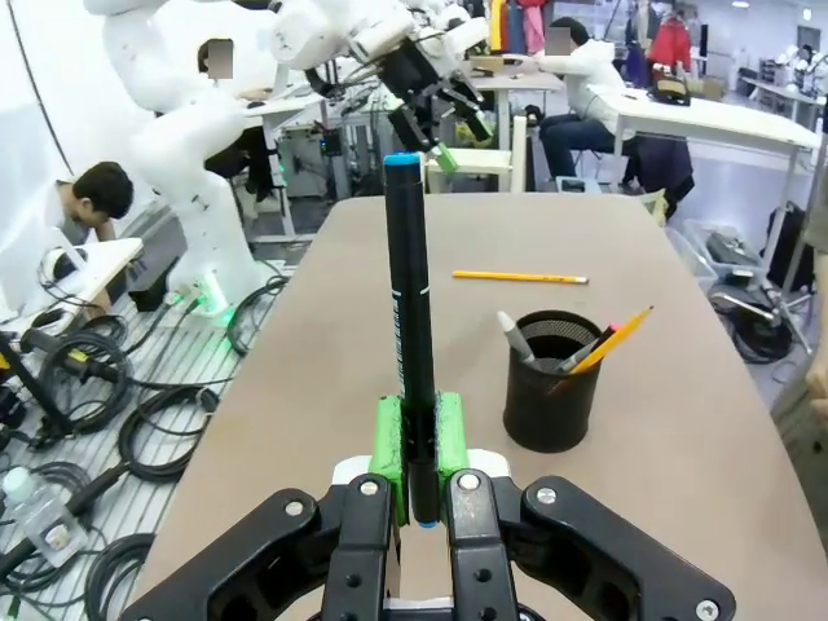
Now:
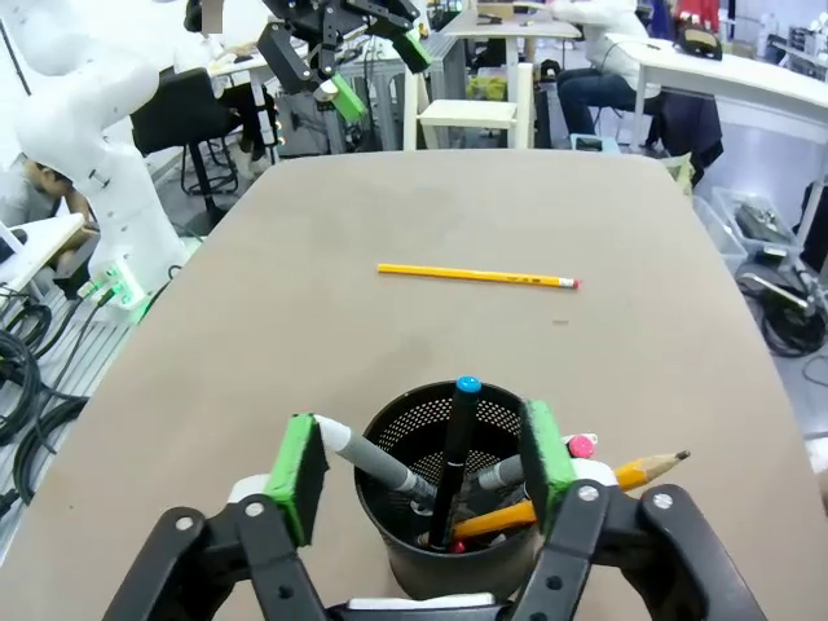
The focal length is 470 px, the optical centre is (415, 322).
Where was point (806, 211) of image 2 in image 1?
[771, 235]
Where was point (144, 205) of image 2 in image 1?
[232, 228]
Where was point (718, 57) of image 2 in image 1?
[688, 103]
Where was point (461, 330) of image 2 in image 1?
[517, 309]
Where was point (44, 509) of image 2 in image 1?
[218, 442]
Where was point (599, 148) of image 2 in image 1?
[582, 188]
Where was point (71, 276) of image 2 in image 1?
[148, 289]
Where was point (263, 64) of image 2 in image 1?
[275, 110]
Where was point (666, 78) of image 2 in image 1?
[642, 125]
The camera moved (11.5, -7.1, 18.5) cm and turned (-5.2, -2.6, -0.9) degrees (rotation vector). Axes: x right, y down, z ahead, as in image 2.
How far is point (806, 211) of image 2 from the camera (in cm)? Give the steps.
In image 1: (771, 235)
Lens distortion: too large to triangulate
Depth ≈ 157.0 cm
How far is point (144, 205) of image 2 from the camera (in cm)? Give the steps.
In image 1: (232, 228)
Lens distortion: too large to triangulate
Depth ≈ 61.0 cm
